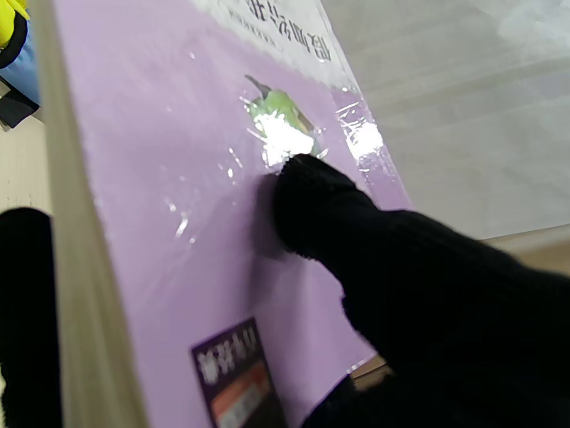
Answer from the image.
purple cover (x, y)	(179, 179)
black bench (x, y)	No black bench in view.
